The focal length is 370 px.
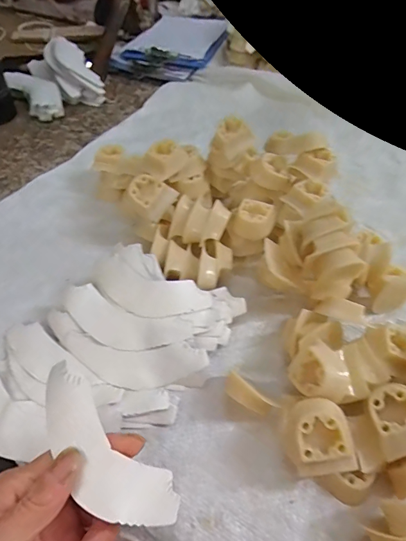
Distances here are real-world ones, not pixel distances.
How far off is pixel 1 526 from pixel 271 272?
24.1 centimetres

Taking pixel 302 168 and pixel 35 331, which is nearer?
pixel 35 331

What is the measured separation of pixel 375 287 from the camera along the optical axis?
0.347 meters

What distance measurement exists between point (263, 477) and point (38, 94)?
59.2 centimetres

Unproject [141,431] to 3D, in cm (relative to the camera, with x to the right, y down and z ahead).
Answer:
(-4.8, 12.4, 28.4)

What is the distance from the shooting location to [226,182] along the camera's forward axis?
422 mm

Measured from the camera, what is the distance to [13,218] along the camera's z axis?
15.91 inches

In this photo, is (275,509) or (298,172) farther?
(298,172)

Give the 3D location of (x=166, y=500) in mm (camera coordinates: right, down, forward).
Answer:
(-21, 131, 210)

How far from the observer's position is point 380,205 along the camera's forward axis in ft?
1.520

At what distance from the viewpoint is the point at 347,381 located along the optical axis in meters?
0.261

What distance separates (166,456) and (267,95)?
1.782 feet

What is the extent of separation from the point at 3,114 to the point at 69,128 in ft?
0.339

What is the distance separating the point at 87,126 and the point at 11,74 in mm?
150

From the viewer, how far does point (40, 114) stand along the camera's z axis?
0.551 metres

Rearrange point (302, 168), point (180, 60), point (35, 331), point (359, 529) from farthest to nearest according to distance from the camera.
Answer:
point (180, 60) → point (302, 168) → point (35, 331) → point (359, 529)

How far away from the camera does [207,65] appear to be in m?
0.633

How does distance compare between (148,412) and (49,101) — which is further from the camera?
(49,101)

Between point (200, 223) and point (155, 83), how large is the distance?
0.402 metres

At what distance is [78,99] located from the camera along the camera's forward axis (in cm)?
58.0

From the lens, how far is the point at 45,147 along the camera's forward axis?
51.1cm

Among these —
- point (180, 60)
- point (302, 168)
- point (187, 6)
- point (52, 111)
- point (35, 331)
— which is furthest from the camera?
point (187, 6)

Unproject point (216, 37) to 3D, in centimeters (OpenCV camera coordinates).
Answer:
(2.6, -43.7, 69.3)
